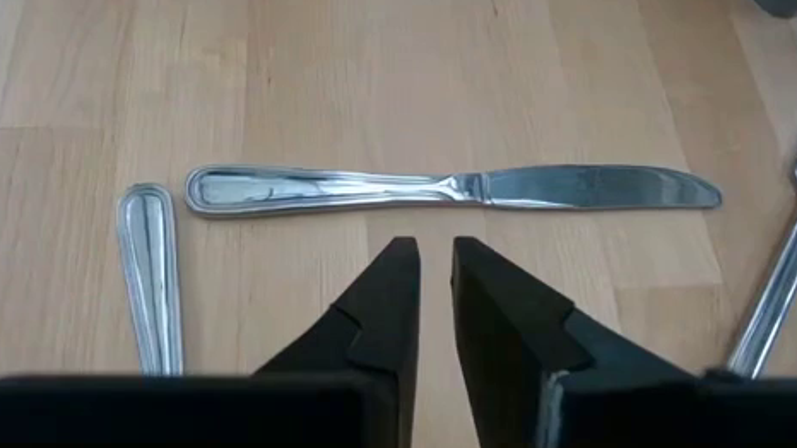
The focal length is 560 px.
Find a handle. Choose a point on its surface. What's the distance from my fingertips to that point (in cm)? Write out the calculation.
Where the fingertips would meet: at (435, 269), depth ≈ 10.9 cm
Handle: at (146, 271), depth ≈ 19.3 cm
Ahead = object depth - fingertip depth = 19.3 - 10.9 = 8.4 cm
Right of the fingertips ≈ -9.3 cm
Down from the fingertips ≈ 1.5 cm
Distance = √(ahead² + right² + down²) = √(8.4² + (-9.3)² + 1.5²) = 12.6 cm
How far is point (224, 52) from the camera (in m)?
0.236
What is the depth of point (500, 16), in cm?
26.0
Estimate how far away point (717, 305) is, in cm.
21.3
